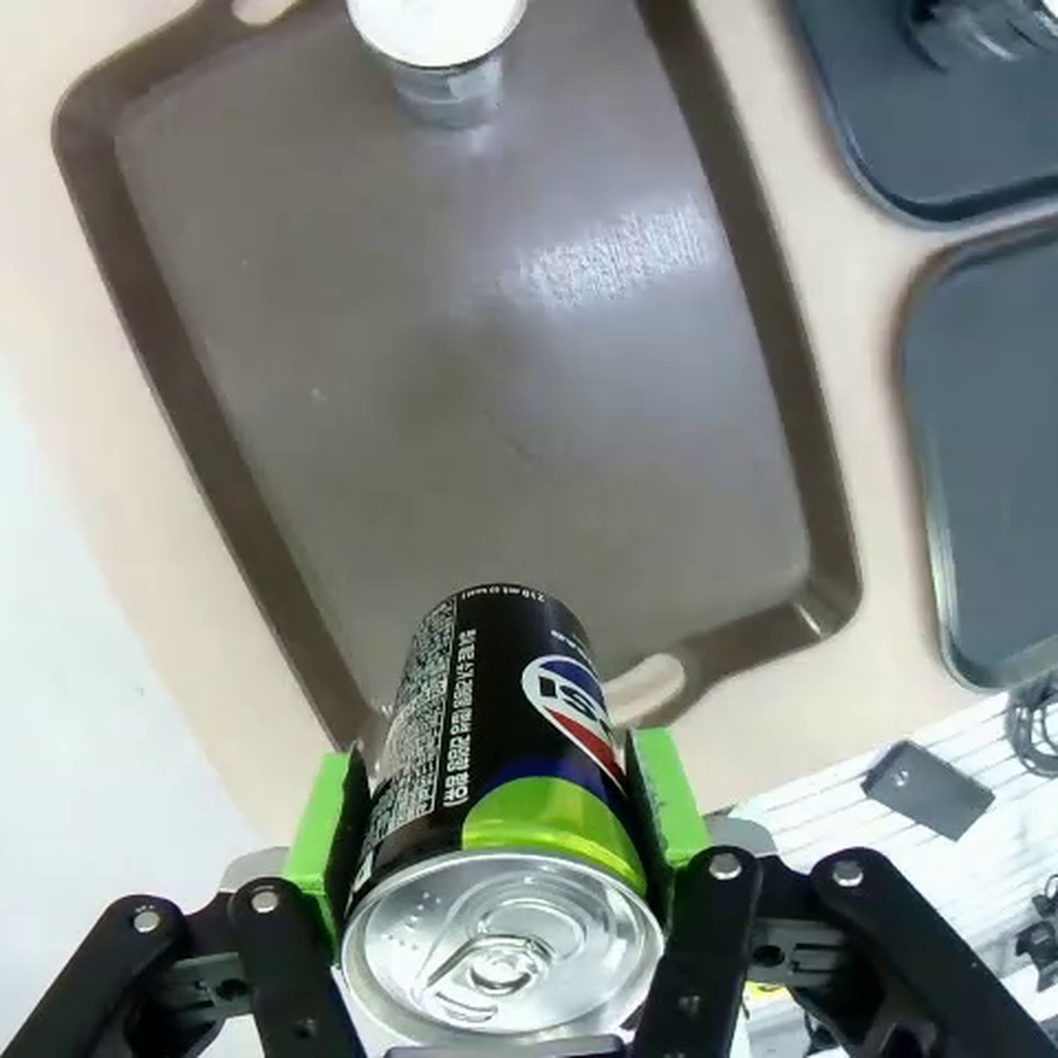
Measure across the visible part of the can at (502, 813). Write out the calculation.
True size ~ 4.3 cm
Edges: (371, 817), (636, 809)
Size in pixels = sqrt((636 - 371)**2 + (817 - 809)**2) = 265 px
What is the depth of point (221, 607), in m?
0.413
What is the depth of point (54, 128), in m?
0.302
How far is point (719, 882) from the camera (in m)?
0.094
